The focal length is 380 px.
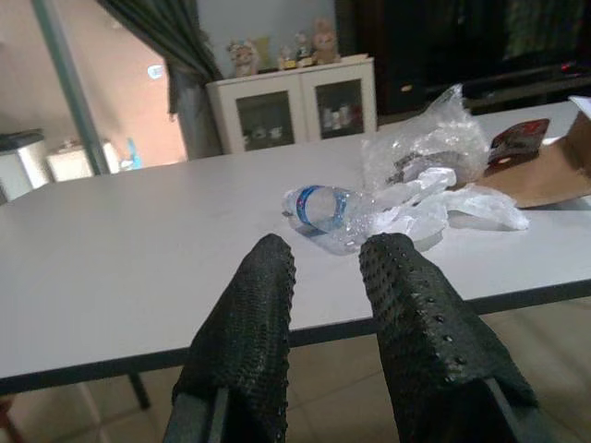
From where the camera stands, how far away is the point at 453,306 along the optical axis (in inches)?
2.57

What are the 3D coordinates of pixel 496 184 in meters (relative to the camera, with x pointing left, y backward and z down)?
(-0.234, -0.442, -0.042)

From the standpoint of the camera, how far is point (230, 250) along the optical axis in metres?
0.38

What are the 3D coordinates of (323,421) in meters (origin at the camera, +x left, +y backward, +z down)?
(-0.061, -0.894, 0.481)

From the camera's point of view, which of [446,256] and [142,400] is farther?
[142,400]

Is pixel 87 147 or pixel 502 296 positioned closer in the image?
pixel 502 296

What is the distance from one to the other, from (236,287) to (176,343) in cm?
20.9

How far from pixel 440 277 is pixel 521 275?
24.5cm

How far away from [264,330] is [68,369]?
0.25m

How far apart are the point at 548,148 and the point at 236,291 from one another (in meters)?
0.51

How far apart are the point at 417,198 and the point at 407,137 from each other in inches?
6.76

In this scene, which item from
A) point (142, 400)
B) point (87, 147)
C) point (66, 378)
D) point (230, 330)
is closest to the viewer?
point (230, 330)

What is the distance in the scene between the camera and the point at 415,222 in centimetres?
35.3

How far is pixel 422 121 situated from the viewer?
0.53m

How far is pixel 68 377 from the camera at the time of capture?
24.9 cm

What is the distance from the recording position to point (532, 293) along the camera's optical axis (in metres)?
0.26

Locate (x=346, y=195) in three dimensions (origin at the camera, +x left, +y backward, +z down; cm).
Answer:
(-4.8, -37.4, -2.4)

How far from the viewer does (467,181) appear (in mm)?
439

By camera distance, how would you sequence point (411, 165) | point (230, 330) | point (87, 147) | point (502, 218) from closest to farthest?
1. point (230, 330)
2. point (502, 218)
3. point (411, 165)
4. point (87, 147)

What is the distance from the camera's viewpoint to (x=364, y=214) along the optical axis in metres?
0.37

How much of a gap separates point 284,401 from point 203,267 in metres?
0.30

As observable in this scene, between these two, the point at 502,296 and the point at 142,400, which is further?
the point at 142,400

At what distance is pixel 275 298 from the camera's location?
0.07 meters
